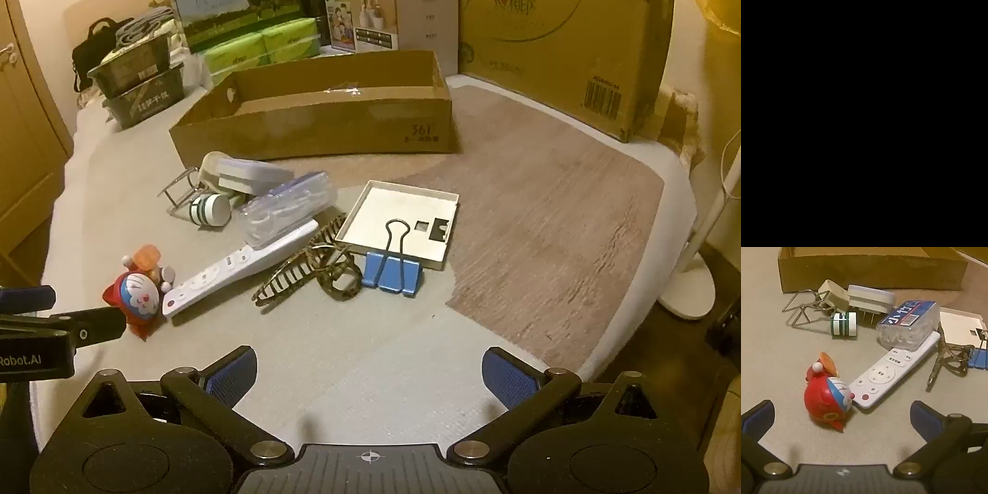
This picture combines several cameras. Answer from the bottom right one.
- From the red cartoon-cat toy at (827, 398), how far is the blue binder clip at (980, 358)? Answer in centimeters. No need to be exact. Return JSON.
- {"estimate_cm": 22}
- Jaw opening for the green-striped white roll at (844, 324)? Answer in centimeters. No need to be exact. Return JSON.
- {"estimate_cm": 3}
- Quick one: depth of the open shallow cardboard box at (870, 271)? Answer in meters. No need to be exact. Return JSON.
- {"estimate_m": 0.35}
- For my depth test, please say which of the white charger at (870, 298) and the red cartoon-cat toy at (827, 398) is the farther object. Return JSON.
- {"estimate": "white charger"}
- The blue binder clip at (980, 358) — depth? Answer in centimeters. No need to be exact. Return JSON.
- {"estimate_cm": 27}
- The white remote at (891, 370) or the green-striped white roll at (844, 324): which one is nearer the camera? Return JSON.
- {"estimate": "white remote"}
